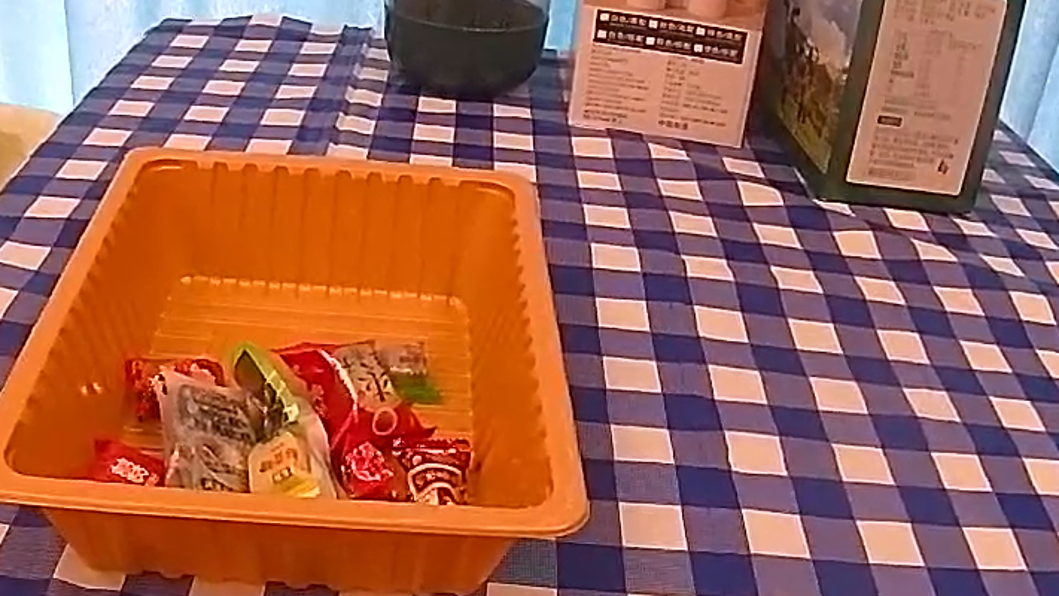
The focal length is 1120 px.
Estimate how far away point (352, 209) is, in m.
0.577
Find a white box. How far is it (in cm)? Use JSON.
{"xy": [675, 5], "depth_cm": 74.1}
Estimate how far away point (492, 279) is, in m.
0.553
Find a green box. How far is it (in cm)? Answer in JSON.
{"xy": [898, 64], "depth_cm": 66.9}
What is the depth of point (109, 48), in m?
1.242
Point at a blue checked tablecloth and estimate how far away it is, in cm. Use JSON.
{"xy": [809, 437], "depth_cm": 52.0}
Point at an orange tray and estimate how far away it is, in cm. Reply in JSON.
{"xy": [288, 563], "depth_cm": 40.9}
